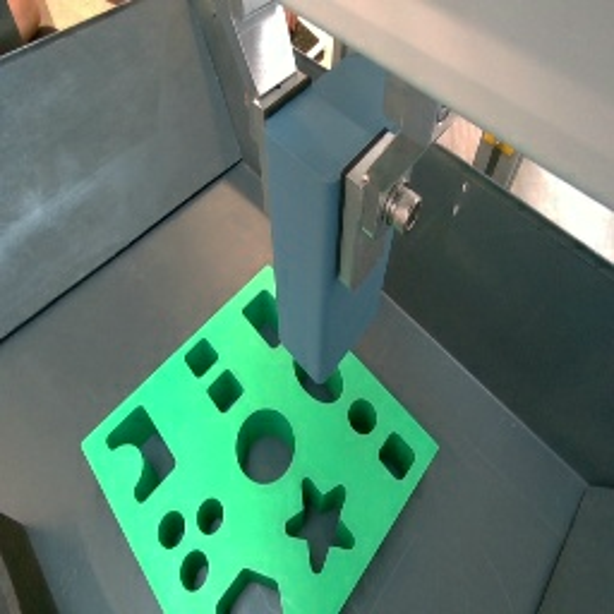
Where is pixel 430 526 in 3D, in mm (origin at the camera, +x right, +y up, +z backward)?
(122, -154, -347)

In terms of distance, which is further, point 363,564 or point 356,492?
point 356,492

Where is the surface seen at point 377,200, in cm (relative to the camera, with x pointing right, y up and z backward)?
(2.2, 2.3, -10.8)

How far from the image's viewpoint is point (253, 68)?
0.12 meters

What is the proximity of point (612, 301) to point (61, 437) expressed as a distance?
20.34 inches

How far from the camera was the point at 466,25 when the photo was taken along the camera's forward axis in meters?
0.06

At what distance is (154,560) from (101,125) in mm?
400

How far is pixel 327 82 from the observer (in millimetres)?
131

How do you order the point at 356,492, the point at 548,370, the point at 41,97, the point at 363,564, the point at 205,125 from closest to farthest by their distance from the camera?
the point at 363,564 < the point at 356,492 < the point at 548,370 < the point at 41,97 < the point at 205,125

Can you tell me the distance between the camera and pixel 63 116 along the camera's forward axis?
455mm

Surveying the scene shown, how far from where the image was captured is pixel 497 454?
378mm

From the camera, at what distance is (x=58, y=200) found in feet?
1.49

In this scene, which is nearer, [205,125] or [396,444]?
[396,444]

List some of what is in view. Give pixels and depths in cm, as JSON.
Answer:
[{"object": "grey-blue block", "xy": [324, 229], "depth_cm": 12.1}, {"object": "star", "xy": [320, 519], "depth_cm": 34.2}, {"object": "board", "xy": [265, 471], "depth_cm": 36.6}]

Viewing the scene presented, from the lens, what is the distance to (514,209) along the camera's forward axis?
13.14 inches

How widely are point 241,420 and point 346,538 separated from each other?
0.12 m

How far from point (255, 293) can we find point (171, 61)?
0.31 m

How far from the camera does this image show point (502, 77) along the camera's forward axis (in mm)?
64
